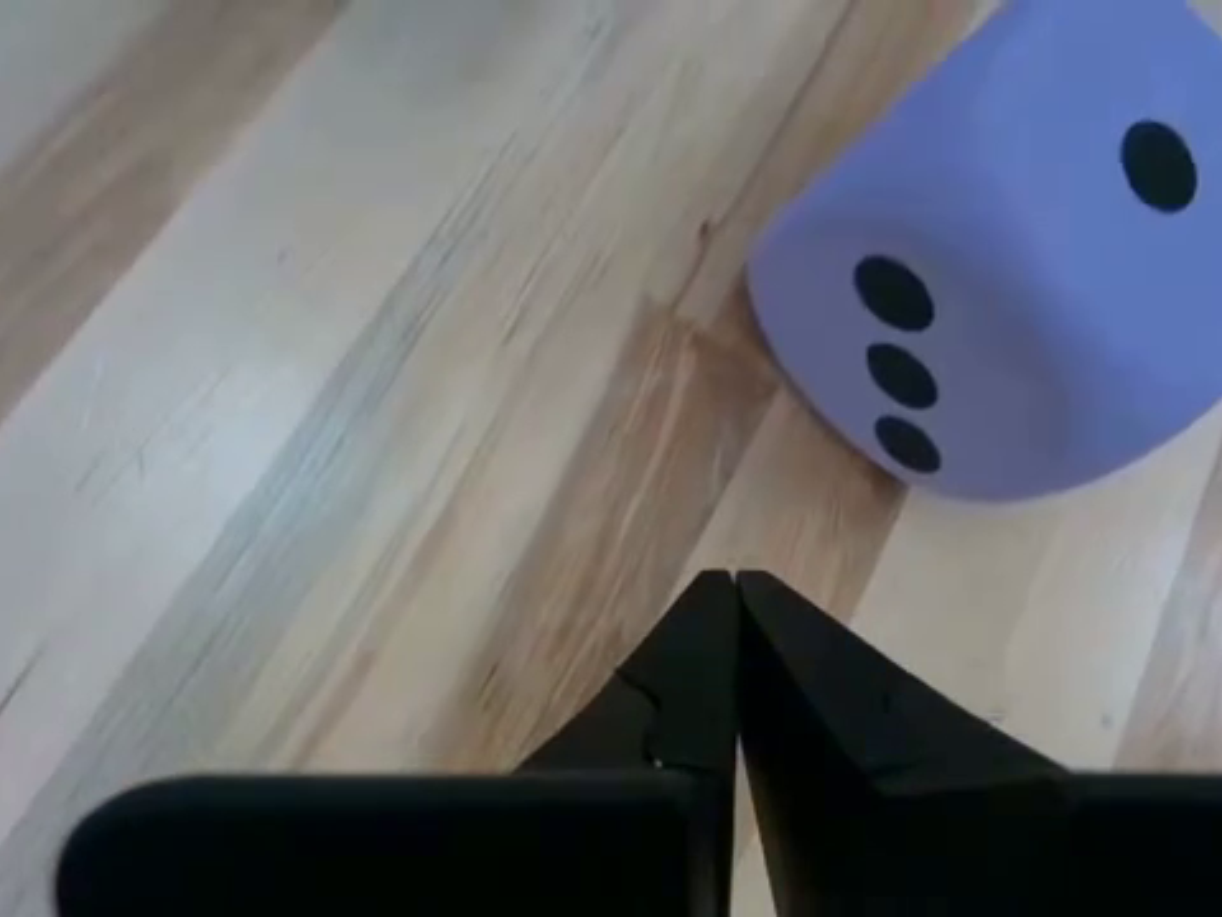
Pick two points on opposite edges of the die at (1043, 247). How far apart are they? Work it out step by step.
True size ≈ 7.4 cm
Endpoints: (901, 99), (1202, 413)
Apparent size = √((1202 - 901)² + (413 - 99)²) = 435 px
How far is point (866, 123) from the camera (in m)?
0.222
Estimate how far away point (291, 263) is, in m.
0.172
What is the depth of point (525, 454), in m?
0.182
